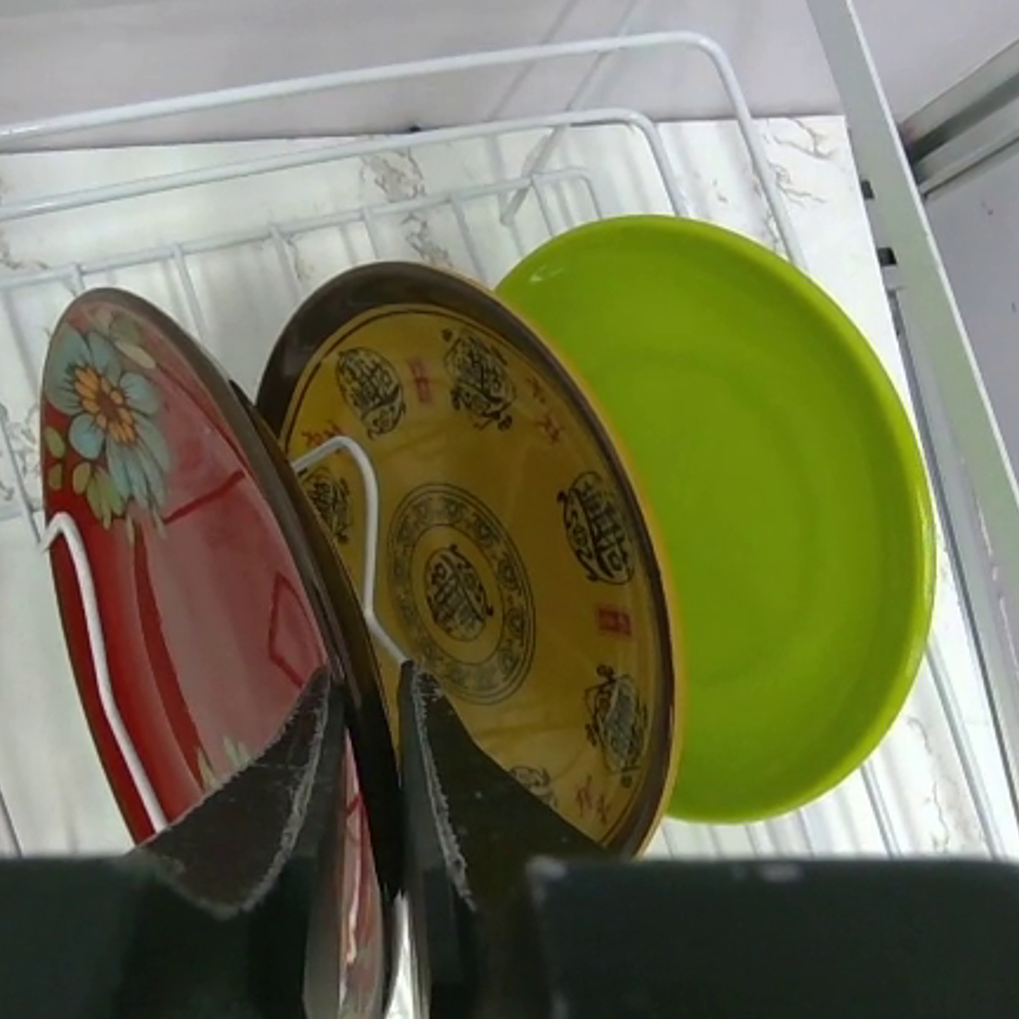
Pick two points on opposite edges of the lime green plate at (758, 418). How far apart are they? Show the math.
Real span ~ 12.8 cm
Opposite edges: (658, 218), (842, 776)
Apparent span = sqrt((842 - 658)**2 + (776 - 218)**2) = 588 px
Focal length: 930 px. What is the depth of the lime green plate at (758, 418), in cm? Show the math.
Depth = focal length * real span / apparent span = 930 * 12.8 / 588 = 20.2 cm
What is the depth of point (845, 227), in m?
0.361
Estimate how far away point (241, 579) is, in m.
0.173
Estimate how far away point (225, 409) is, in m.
0.145
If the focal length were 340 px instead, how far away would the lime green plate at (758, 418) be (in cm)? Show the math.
Depth = focal length * real span / apparent span = 340 * 12.8 / 588 = 7.4 cm
